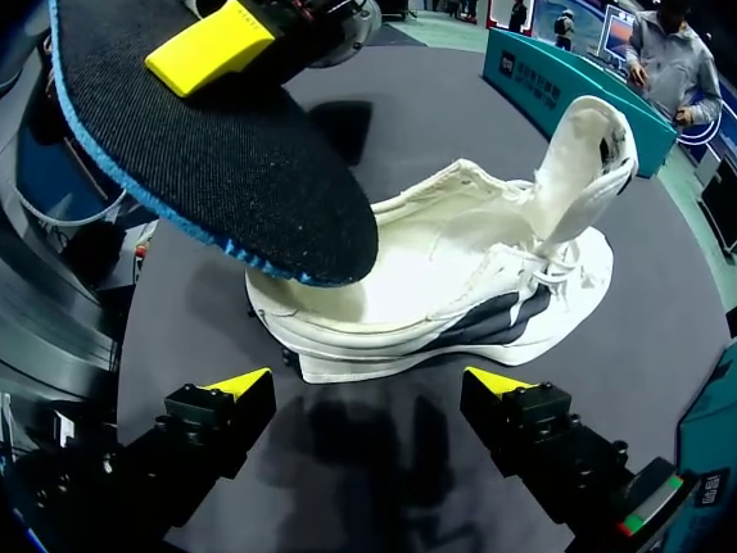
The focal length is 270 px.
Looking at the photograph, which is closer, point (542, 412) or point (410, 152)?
point (542, 412)

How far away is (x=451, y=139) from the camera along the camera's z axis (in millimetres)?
329

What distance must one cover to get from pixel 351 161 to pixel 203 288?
21.9 centimetres

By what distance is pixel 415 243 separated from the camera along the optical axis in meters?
0.179

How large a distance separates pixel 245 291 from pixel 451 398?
190 millimetres

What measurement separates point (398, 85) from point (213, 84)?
0.501 meters

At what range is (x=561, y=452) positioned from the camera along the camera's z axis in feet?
0.154

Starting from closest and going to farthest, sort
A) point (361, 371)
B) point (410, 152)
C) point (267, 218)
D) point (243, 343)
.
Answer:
point (267, 218) < point (361, 371) < point (243, 343) < point (410, 152)

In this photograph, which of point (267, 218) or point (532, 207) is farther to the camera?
point (532, 207)

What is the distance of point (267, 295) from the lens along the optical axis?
11.5 cm

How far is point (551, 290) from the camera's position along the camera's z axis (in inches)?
5.74

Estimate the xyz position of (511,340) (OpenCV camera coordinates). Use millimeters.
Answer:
(94, 42, 158)

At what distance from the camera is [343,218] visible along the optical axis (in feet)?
0.342

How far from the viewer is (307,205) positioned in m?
0.087

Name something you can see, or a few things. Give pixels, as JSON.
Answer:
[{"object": "white shoe", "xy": [465, 270]}]

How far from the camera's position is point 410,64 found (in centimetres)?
52.0

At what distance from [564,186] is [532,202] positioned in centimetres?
2.4

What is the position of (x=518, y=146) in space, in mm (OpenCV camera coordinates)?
(220, -191, 325)
